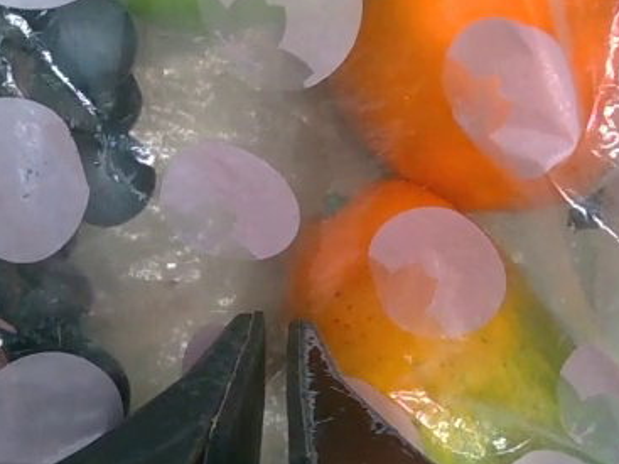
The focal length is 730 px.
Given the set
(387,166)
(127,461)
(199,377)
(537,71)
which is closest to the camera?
(127,461)

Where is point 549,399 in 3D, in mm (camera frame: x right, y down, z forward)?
(46, 32, 140)

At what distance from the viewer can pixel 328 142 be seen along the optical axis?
0.158 m

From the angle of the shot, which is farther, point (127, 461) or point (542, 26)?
point (542, 26)

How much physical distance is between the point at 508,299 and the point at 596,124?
3.8 cm

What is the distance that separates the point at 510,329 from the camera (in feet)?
0.457

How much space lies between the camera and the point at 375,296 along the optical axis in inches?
5.46

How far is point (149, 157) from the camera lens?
14.2cm

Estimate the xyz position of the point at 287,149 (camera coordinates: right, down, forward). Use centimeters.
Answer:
(-0.5, -1.8, 15.5)

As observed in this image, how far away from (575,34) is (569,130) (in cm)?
2.0

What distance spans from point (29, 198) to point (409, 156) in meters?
0.074

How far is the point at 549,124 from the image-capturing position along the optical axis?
13.4cm

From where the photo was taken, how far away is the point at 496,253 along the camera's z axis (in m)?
0.140

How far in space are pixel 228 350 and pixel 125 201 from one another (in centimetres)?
4.1

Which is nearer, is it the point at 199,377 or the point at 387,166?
the point at 199,377

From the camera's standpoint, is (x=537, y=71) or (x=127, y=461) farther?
(x=537, y=71)

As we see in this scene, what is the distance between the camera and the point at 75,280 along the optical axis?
0.478 ft

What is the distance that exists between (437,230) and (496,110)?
2.5 cm

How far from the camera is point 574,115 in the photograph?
134mm

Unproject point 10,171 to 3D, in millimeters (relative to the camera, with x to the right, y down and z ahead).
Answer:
(-56, -11, 136)

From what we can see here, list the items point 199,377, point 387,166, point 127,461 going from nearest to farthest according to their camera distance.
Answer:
1. point 127,461
2. point 199,377
3. point 387,166

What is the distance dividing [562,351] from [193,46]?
96 mm

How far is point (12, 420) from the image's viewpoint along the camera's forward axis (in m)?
0.132
